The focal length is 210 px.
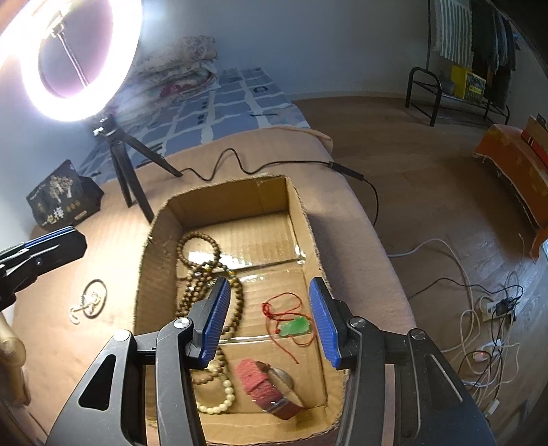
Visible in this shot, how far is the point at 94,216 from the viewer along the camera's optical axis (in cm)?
37.1

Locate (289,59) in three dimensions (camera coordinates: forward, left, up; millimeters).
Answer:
(1107, -138, 1157)

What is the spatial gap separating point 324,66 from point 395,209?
120.3cm

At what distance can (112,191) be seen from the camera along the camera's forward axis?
16.16 inches

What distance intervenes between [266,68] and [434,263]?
1461 millimetres

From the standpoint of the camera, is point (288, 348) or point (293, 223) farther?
point (293, 223)

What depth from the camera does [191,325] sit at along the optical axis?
0.242 feet

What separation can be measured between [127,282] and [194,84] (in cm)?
92.7

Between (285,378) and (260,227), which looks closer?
(285,378)

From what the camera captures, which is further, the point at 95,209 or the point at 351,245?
the point at 95,209

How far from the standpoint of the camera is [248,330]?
19.7cm

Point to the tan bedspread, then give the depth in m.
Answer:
(346, 213), 0.287 m

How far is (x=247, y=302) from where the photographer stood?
216 mm

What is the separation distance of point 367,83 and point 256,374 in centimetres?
185.6

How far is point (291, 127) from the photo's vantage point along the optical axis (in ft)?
1.475

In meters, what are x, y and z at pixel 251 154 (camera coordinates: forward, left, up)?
(0.389, 0.035, 0.142)

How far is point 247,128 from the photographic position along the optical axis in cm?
48.7

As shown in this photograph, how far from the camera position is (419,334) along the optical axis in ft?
0.203
